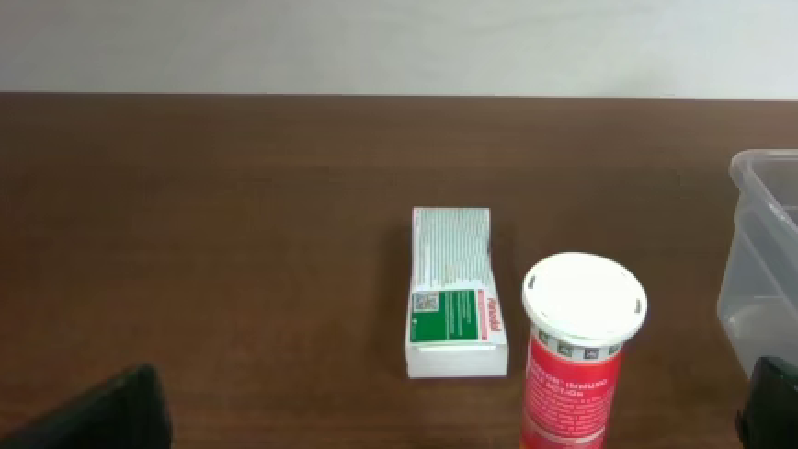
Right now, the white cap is 3in from the gripper tips.
